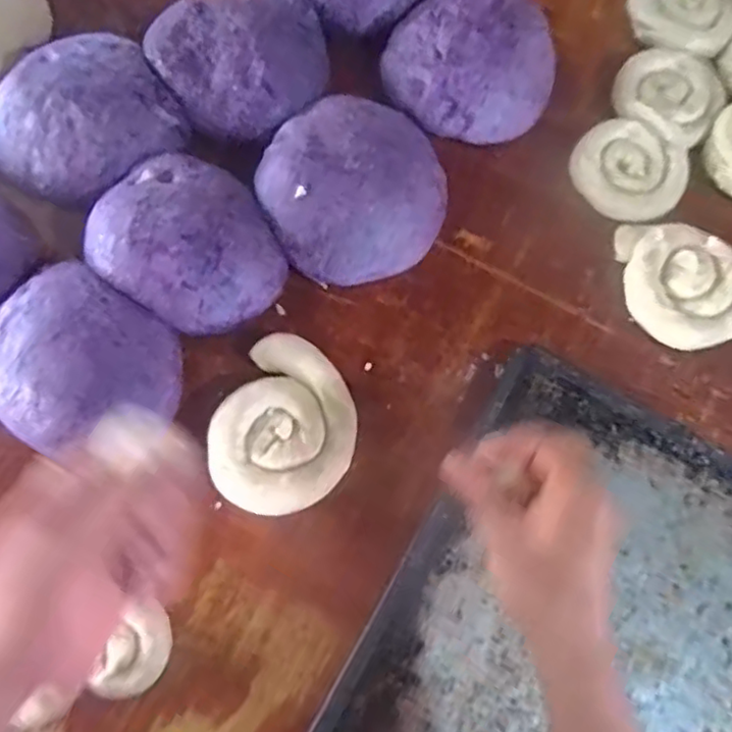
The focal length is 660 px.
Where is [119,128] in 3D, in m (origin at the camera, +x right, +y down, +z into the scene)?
(-0.206, -0.198, 0.550)

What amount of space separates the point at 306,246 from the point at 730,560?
408 mm

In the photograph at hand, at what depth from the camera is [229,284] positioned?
0.509 m

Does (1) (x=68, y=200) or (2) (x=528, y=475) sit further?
(1) (x=68, y=200)

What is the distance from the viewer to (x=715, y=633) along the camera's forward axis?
482mm

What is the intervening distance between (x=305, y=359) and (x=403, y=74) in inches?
11.12

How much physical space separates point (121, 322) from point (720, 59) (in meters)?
0.602

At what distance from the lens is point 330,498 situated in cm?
50.9

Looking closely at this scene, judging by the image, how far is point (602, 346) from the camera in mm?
556

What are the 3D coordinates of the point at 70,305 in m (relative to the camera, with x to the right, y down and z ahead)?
(-0.220, -0.045, 0.487)

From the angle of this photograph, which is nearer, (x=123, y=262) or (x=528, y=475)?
(x=528, y=475)

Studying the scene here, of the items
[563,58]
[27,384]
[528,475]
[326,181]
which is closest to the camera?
[528,475]

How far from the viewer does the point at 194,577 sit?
19.00 inches

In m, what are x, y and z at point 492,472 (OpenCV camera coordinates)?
(0.072, 0.061, 0.376)

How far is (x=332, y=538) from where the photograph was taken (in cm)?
49.8

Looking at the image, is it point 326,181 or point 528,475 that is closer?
point 528,475

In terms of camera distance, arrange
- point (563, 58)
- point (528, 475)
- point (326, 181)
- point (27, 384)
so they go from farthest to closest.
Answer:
point (563, 58) > point (326, 181) > point (27, 384) > point (528, 475)

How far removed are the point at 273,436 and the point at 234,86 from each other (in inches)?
12.20

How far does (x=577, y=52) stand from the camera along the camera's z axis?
674mm

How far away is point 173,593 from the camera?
0.474 m

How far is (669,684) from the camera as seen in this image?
47.0cm

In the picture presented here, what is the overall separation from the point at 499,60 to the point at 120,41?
32.8 cm

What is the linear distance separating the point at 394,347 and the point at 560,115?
297mm
